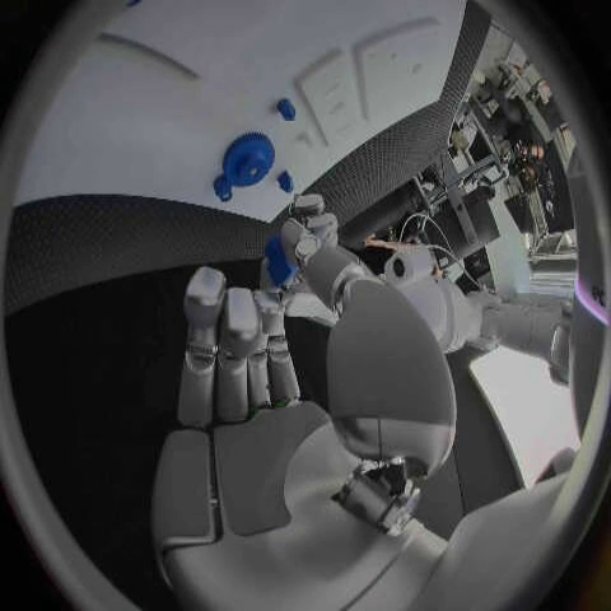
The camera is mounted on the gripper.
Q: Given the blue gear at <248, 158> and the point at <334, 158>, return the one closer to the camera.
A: The blue gear at <248, 158>
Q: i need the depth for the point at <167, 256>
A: About 0.227 meters
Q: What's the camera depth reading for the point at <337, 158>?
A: About 0.250 meters
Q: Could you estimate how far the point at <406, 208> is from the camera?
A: About 1.179 meters
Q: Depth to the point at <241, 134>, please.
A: About 0.134 meters
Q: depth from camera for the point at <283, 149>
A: About 0.183 meters
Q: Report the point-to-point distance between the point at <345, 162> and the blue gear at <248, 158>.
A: About 0.204 meters
